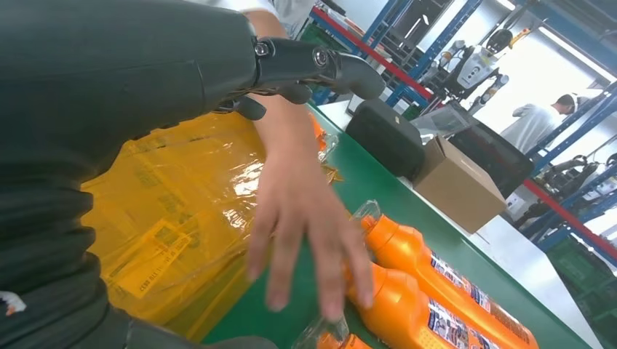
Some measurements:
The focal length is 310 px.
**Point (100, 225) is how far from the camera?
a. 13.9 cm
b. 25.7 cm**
b

